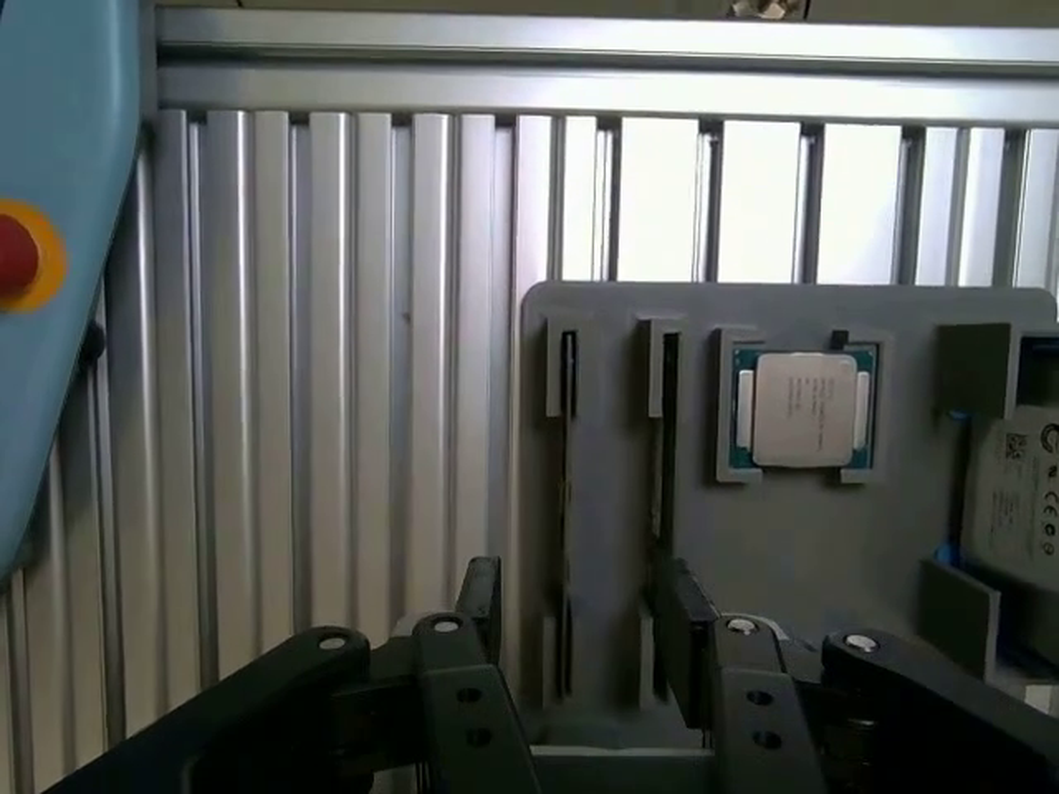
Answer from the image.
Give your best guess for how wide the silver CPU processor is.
Approx. 4.8cm.
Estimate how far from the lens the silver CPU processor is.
Approx. 23.9cm.
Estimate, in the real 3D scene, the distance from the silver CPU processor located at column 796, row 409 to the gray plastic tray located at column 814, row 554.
Approx. 6.3cm.
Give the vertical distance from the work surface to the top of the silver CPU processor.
Approx. 2.2cm.
